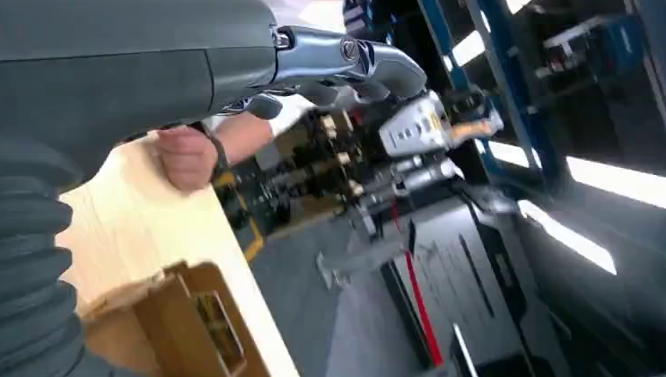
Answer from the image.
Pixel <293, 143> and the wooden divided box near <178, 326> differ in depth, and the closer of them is the wooden divided box near <178, 326>.
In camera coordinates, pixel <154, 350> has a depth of 1 ft.
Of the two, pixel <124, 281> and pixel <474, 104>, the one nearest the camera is pixel <124, 281>.
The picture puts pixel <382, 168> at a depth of 7 ft.
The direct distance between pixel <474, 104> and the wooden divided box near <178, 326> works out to 7 ft.
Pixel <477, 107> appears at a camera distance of 7 ft.
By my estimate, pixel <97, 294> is 1 ft from the camera.
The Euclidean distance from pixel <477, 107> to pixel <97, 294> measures 7 ft.
